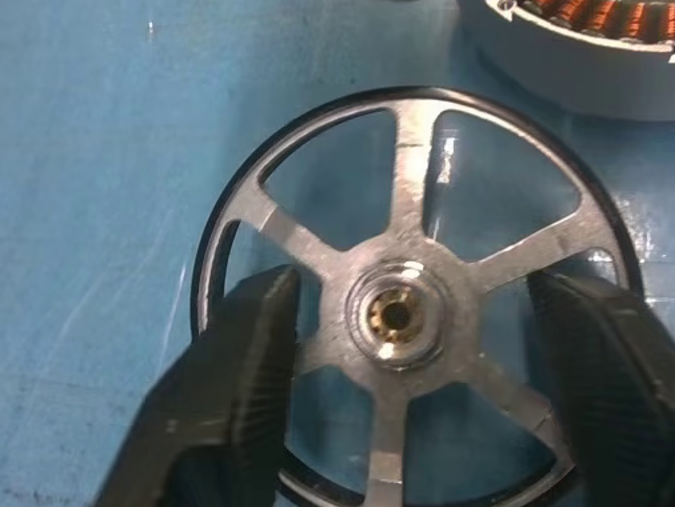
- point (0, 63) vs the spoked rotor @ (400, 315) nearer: The spoked rotor @ (400, 315)
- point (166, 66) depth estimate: 16.5cm
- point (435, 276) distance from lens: 9.8cm
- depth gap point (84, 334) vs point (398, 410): 4.7cm
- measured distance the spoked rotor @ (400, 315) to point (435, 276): 1.0cm
